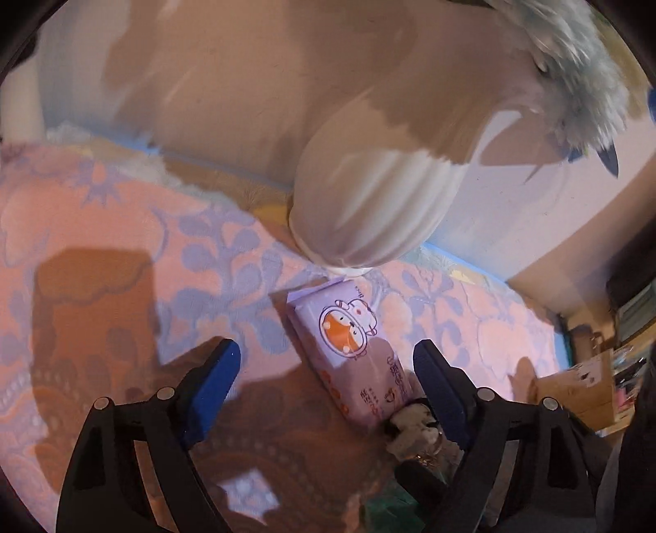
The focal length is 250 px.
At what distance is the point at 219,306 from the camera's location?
116 millimetres

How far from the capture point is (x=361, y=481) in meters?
0.099

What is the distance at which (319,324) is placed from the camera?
0.385ft

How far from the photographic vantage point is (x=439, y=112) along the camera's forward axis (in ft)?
0.273

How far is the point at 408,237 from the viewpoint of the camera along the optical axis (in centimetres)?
12.6

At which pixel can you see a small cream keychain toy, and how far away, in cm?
(412, 424), 10.5 cm

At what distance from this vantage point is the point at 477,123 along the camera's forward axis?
0.085 meters

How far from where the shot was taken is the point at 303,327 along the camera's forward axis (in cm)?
11.9

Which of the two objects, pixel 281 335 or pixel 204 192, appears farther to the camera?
pixel 204 192

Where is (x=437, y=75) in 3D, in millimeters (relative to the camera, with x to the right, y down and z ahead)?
(47, -84, 74)

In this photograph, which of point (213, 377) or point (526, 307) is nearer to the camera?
point (213, 377)

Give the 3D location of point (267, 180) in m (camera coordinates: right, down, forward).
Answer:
(-0.047, -0.075, 0.189)

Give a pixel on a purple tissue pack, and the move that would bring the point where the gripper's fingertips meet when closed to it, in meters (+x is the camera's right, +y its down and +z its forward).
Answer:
[353, 349], offset (0.013, 0.001, -0.014)

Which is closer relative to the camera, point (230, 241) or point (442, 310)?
point (230, 241)

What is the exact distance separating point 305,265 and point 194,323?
0.237 ft

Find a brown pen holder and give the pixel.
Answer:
(582,390)

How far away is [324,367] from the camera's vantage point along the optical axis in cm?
11.4

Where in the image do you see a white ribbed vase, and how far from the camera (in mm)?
(369, 205), 110 mm

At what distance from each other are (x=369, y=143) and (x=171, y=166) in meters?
0.147

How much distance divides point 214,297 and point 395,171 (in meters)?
0.103

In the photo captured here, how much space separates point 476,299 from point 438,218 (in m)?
0.140
